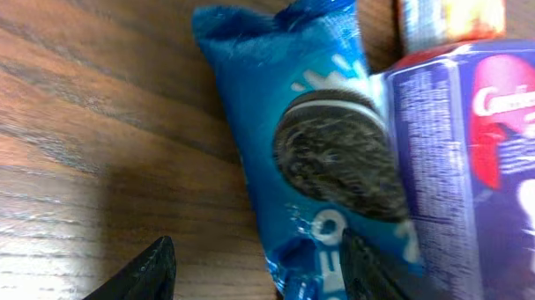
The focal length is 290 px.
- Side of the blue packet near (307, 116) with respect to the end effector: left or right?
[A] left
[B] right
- [B]
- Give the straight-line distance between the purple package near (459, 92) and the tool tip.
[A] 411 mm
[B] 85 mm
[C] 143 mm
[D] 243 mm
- [B]
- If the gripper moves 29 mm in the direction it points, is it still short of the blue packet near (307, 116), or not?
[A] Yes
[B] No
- [B]
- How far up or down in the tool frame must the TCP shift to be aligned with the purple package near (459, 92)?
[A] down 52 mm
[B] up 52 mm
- [B]
